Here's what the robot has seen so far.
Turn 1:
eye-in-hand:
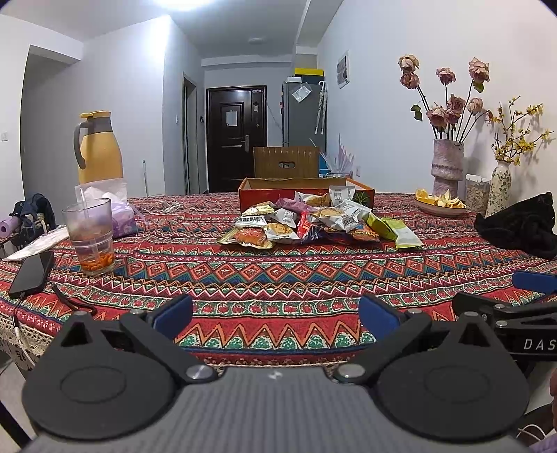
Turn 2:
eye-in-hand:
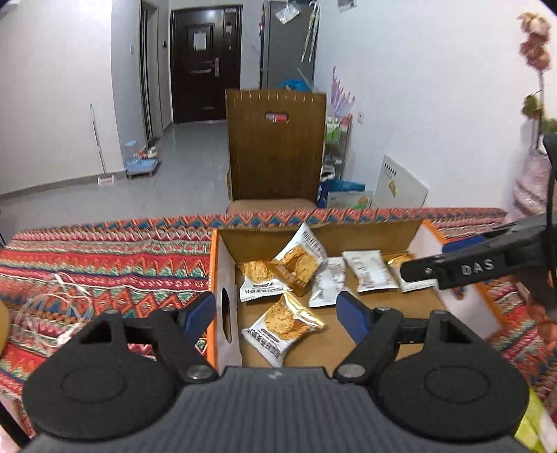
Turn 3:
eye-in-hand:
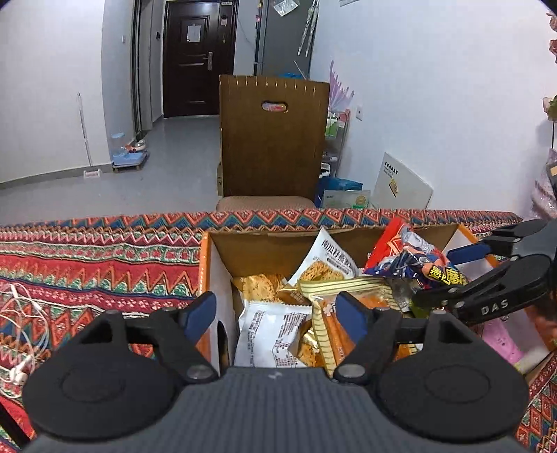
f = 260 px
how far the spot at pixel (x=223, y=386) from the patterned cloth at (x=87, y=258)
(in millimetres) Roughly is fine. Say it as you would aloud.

three hundred twenty-eight millimetres

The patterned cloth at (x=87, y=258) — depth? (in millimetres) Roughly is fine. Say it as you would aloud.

two hundred seventy-eight millimetres

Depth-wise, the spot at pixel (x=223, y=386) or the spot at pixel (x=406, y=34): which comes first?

the spot at pixel (x=223, y=386)

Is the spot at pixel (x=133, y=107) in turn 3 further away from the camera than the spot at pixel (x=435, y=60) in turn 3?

yes

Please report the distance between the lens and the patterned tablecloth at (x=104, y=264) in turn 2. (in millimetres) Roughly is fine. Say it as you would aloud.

three hundred fifty-six millimetres

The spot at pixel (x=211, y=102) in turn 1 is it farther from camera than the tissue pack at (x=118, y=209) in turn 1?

yes

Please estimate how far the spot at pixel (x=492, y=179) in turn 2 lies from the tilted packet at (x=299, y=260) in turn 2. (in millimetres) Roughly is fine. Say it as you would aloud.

eight hundred thirty millimetres

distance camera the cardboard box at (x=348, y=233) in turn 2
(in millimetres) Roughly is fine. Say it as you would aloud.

three hundred seventy-two millimetres

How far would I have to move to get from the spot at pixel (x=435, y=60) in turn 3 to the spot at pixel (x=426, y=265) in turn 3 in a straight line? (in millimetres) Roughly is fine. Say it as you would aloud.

one thousand one hundred thirty millimetres

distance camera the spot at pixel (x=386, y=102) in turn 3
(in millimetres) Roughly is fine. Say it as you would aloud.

one thousand two hundred thirty millimetres

